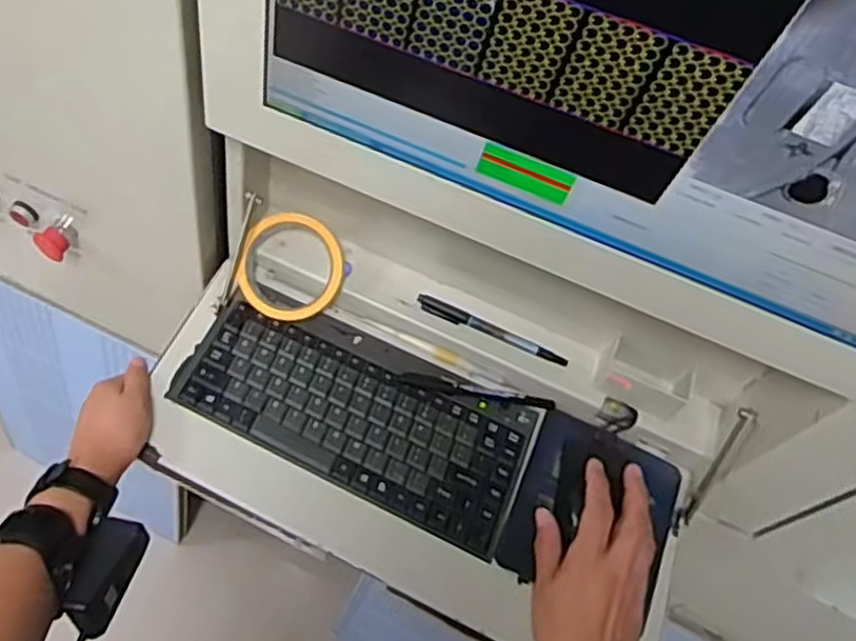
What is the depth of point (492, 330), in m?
0.669
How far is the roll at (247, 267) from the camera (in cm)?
69.4
